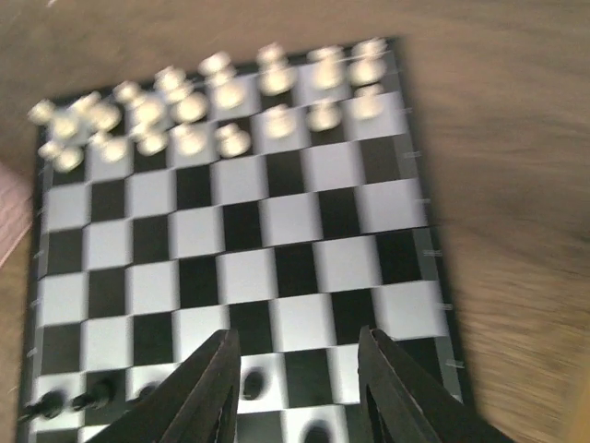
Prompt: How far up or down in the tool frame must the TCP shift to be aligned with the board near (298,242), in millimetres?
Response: The gripper's vertical error to the board near (298,242), expressed in its own frame, is 37 mm down.

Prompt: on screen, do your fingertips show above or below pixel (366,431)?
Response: In the image, the fingertips are above pixel (366,431).

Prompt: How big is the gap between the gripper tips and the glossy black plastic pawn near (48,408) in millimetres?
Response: It measures 210 mm.

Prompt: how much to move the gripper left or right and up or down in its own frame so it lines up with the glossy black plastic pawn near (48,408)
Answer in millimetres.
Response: Move the gripper 152 mm to the left and 124 mm down.

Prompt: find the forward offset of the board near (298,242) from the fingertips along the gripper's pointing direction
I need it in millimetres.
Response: Close to 130 mm.

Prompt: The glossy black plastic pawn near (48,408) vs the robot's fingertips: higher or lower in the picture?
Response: In the picture, the glossy black plastic pawn near (48,408) appears lower than the robot's fingertips.

